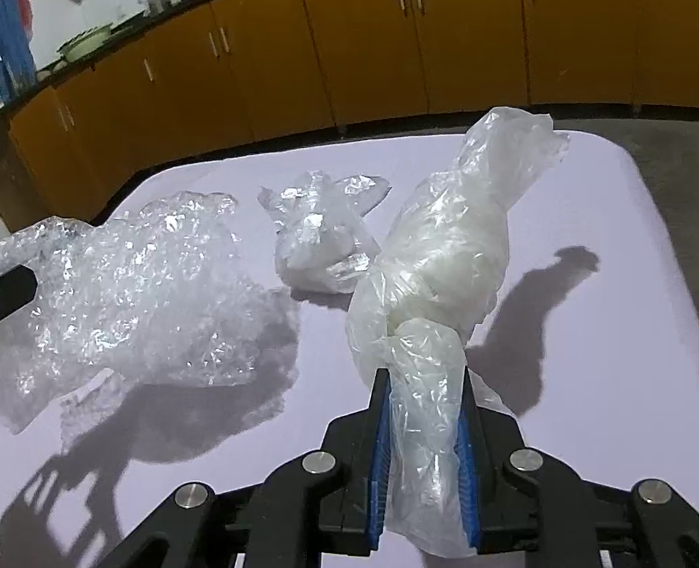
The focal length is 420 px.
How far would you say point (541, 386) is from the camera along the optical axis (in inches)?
6.41

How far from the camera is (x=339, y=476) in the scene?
75 mm

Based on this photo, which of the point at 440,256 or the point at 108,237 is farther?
the point at 108,237

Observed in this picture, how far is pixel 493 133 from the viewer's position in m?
0.152

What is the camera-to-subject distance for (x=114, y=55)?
148.5 centimetres

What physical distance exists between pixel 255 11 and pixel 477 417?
1630 millimetres

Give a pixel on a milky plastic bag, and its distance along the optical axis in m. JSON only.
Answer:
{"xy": [451, 269], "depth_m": 0.129}

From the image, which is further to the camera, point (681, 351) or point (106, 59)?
point (106, 59)

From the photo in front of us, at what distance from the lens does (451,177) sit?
0.493 feet

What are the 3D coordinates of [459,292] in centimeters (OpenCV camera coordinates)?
(3.5, 0.3, 12.9)

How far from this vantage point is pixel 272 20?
131.3 cm

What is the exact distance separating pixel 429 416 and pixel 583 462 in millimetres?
83

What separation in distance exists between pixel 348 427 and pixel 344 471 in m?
0.014

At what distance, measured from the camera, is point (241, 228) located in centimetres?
32.8

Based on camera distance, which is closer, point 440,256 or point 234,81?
point 440,256

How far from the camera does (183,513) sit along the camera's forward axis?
0.208 feet

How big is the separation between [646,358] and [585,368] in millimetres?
31

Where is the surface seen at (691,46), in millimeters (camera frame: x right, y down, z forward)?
(1177, -871, 944)
